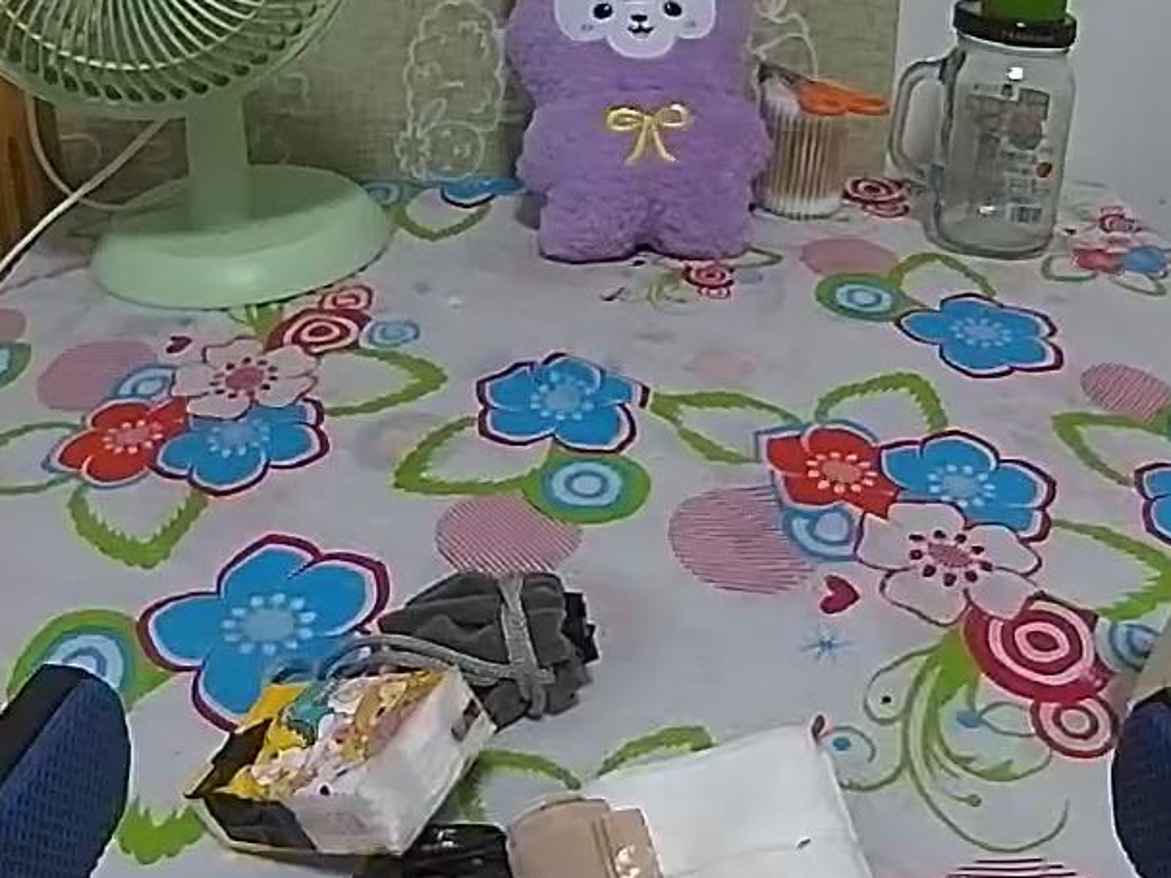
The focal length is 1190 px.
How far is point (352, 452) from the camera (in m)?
0.475
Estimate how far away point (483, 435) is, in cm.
48.9
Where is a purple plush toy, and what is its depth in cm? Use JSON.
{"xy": [633, 82], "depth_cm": 63.1}
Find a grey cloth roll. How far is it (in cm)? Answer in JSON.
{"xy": [498, 631], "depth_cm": 33.4}
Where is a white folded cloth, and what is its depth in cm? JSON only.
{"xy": [778, 873], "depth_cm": 25.1}
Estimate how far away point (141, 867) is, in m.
0.286
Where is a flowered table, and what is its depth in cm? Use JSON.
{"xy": [604, 419], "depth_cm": 50.1}
